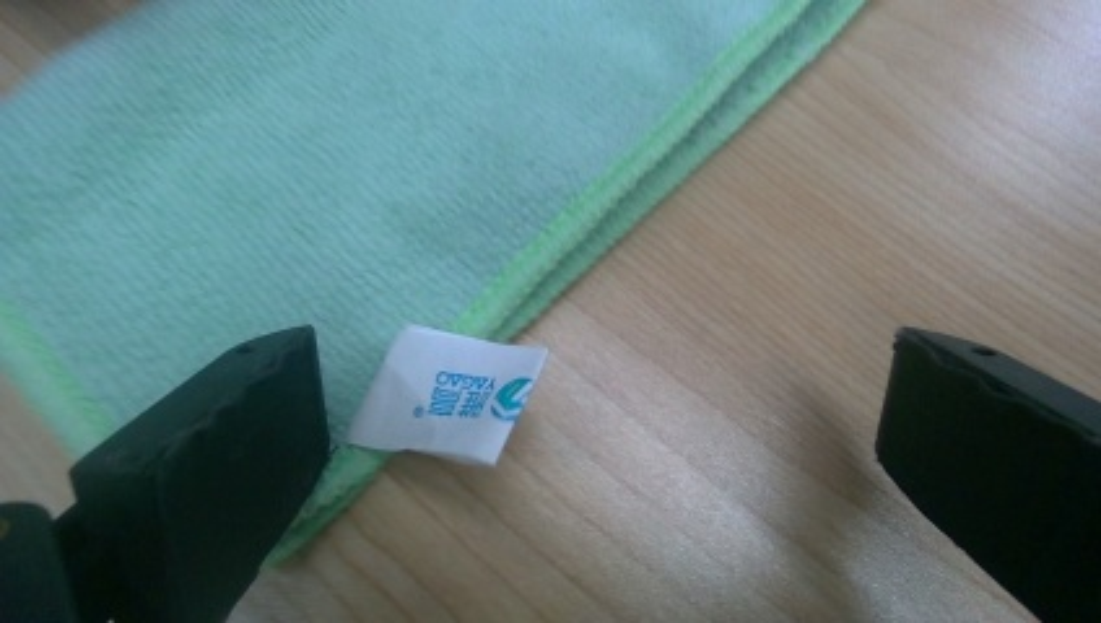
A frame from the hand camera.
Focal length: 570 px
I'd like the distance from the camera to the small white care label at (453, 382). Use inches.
Approximately 3.8in.
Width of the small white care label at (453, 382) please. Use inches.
Approximately 1.1in.
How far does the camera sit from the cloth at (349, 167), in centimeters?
Approximately 12.7cm.
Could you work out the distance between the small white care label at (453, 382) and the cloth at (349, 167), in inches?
Approximately 2.4in.
